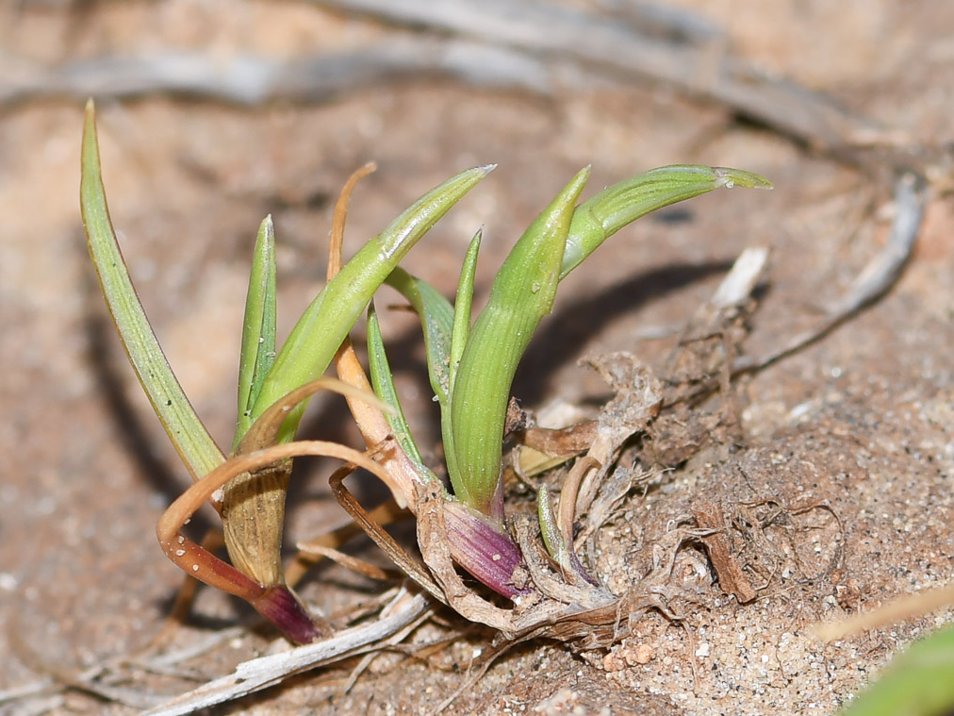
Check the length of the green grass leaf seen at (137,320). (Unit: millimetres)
20 mm
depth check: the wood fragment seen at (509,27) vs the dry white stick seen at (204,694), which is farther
The wood fragment
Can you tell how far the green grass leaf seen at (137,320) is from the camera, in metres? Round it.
0.09 m
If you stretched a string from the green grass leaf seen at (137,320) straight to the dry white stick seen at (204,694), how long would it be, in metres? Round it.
0.02 m
